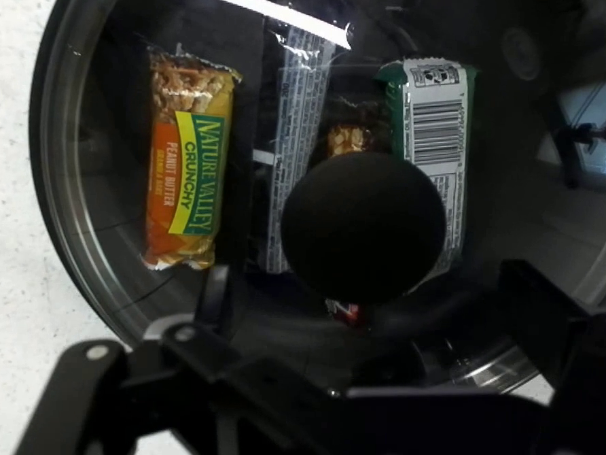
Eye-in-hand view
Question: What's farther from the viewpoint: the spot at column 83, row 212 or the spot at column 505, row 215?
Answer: the spot at column 505, row 215

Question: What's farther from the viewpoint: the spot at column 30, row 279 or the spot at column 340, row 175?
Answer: the spot at column 30, row 279

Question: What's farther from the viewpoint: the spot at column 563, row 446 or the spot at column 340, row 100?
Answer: the spot at column 340, row 100

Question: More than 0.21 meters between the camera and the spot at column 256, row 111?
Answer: yes

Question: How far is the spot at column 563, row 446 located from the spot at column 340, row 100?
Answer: 0.211 meters

